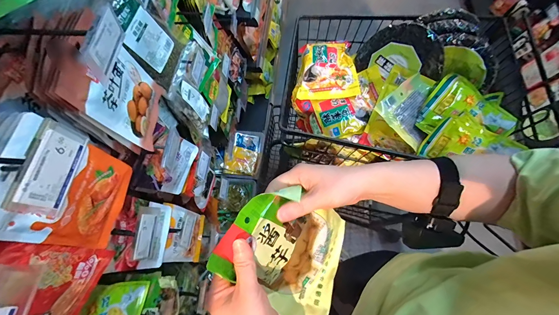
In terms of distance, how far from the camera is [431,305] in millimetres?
305

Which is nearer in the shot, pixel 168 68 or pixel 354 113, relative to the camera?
pixel 168 68

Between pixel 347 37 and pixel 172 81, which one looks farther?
pixel 347 37

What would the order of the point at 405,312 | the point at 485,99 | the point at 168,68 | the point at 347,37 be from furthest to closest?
the point at 347,37, the point at 485,99, the point at 168,68, the point at 405,312

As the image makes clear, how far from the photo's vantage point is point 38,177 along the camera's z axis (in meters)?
0.217

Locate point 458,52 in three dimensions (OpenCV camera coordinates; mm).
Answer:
(422, -248, 603)

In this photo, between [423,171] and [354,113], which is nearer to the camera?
[423,171]

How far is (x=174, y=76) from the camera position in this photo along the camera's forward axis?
20.84 inches

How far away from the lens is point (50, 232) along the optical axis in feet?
0.968

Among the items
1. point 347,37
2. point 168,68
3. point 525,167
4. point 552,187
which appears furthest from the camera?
point 347,37

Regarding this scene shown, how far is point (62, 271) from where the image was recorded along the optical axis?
0.298 metres

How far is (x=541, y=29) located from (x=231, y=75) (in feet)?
6.333

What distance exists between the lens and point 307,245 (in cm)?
34.0

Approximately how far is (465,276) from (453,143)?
13.04 inches

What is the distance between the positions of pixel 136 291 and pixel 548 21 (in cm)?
232.9

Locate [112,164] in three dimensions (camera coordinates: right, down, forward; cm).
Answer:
(-24.6, 1.0, 37.5)

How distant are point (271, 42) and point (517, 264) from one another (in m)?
1.488

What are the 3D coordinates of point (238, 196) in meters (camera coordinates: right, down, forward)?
(-0.186, 0.180, 1.171)

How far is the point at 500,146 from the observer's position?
0.543 metres

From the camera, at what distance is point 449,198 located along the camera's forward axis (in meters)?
0.303

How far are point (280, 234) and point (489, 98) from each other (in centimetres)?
58.3

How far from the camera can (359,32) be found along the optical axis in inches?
28.57

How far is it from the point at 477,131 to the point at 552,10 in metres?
1.561
